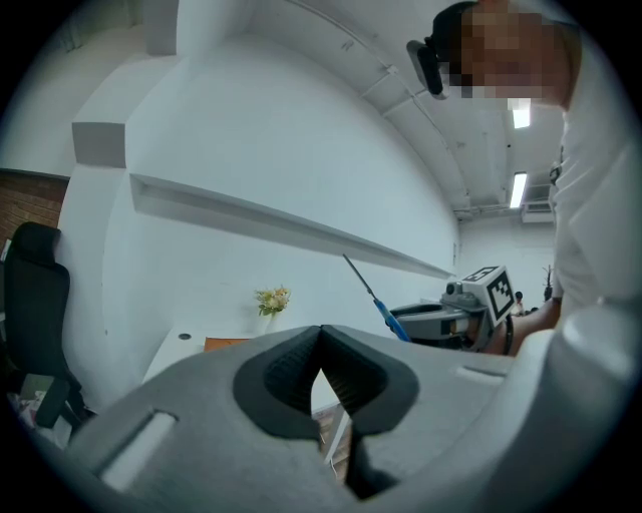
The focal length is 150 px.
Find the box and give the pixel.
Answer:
[227,344]

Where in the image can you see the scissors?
(378,304)

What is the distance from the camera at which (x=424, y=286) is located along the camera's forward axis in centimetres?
230.6

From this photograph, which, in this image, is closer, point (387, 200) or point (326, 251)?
point (326, 251)

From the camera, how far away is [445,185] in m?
2.491

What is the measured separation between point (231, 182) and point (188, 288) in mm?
605

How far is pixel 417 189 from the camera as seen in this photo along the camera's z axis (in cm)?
182.9

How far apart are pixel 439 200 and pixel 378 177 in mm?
2237

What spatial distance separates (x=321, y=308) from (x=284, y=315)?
299mm

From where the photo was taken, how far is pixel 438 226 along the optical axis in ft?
7.735

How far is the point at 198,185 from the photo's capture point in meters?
0.557

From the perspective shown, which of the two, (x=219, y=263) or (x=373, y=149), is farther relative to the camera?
(x=373, y=149)

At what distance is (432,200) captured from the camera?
7.261ft

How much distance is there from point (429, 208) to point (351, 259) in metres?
1.865

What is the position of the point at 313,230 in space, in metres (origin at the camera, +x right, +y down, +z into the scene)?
(-0.056, -0.173, 1.092)

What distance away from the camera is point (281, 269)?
3.144 feet

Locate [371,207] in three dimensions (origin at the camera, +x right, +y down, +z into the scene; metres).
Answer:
(0.427, -0.397, 1.218)

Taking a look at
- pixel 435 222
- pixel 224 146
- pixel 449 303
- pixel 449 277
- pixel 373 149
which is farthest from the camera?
pixel 449 277

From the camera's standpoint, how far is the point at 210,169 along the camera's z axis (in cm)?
58.1
